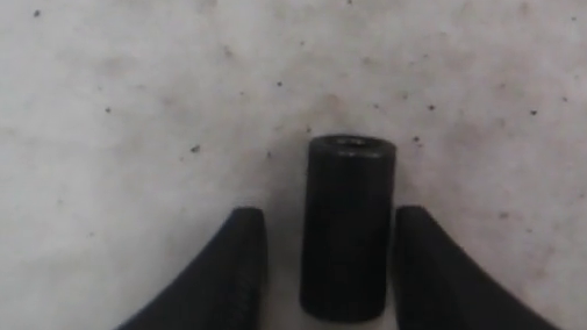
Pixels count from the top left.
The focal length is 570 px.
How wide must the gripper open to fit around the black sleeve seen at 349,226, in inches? 0.7
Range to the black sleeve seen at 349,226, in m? 0.109
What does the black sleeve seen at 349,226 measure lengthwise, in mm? 36
